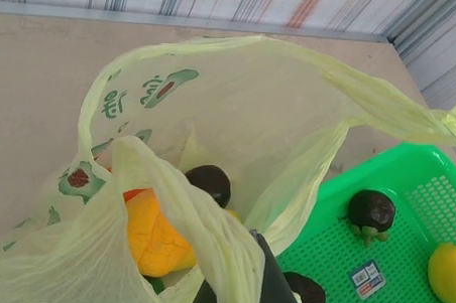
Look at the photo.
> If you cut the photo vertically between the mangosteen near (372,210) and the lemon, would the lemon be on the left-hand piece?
no
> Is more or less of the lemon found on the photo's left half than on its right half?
less
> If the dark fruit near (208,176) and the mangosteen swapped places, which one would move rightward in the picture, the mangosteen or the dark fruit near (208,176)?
the dark fruit
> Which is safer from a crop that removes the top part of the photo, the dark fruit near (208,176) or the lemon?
the lemon
